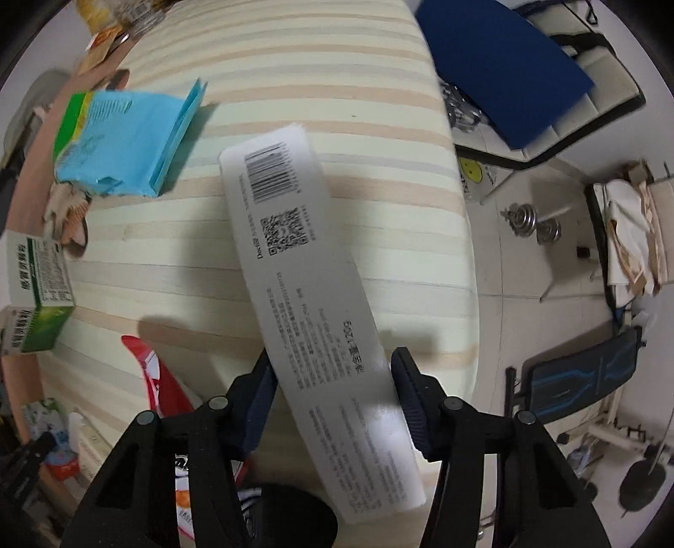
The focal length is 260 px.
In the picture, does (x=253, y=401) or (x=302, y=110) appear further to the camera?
(x=302, y=110)

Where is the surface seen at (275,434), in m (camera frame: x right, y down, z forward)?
(-0.033, 0.085, 0.130)

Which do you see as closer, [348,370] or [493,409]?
[348,370]

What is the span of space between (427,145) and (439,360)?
13.2cm

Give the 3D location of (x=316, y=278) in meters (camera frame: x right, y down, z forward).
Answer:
(-0.007, -0.004, 0.108)

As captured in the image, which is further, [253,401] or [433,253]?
[433,253]

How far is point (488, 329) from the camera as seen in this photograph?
863 millimetres

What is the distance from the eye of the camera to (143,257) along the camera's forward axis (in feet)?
0.447

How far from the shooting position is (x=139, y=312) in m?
0.134

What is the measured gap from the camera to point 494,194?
778 mm

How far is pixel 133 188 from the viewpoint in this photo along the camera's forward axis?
0.126 m

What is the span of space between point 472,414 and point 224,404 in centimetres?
8.1

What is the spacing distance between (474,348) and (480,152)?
54.6 cm

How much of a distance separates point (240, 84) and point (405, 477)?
10.66 inches

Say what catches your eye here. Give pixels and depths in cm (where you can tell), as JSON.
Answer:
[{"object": "floor", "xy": [526, 269], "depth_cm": 88.0}, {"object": "light blue packet", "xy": [122, 143]}, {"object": "green-and-white box", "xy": [38, 291]}, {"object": "red wrapper", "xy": [156, 370]}]

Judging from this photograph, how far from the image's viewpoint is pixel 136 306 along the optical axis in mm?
134

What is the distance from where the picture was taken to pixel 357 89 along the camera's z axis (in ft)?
0.475

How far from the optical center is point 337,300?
107 millimetres
